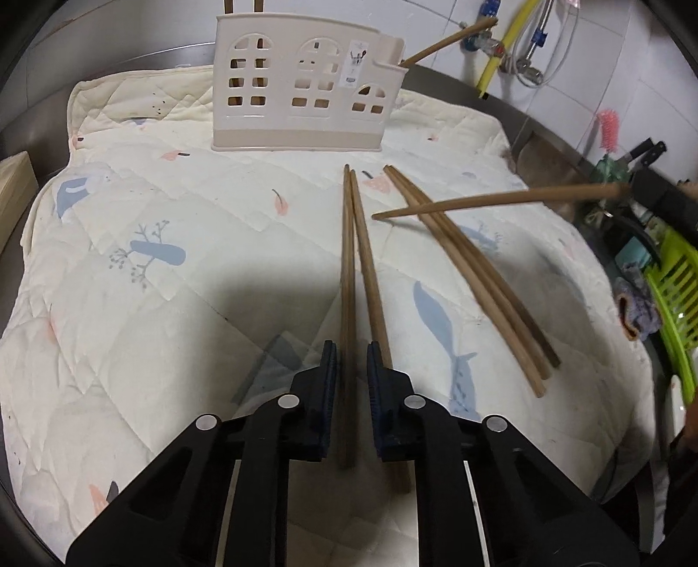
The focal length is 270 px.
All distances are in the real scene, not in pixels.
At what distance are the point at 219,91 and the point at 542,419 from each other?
358mm

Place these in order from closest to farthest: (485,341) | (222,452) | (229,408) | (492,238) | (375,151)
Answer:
(222,452), (229,408), (485,341), (492,238), (375,151)

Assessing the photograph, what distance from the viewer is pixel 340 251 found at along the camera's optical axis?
0.565ft

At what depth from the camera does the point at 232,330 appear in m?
0.122

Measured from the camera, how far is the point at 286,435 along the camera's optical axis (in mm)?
67

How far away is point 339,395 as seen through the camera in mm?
116

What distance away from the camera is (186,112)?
226 mm

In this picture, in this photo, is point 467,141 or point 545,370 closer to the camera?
point 545,370

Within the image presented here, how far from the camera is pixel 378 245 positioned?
182 mm

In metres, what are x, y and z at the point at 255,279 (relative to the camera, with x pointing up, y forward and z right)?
(0.002, 0.144, -0.054)

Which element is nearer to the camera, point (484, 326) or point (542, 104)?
point (484, 326)

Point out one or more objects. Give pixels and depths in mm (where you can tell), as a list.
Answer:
- cloth (635, 305)
- cream utensil holder (301, 87): 197 mm
- green rack (676, 284)
- quilted mat (153, 227): 146 mm

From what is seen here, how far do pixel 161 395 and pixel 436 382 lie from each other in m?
0.136

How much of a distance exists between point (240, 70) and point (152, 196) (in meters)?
0.132

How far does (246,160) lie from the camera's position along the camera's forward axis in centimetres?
22.0

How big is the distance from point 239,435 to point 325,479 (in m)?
0.048

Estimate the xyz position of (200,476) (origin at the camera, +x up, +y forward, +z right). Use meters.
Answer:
(-0.048, 0.045, -0.037)

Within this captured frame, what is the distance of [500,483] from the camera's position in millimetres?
44
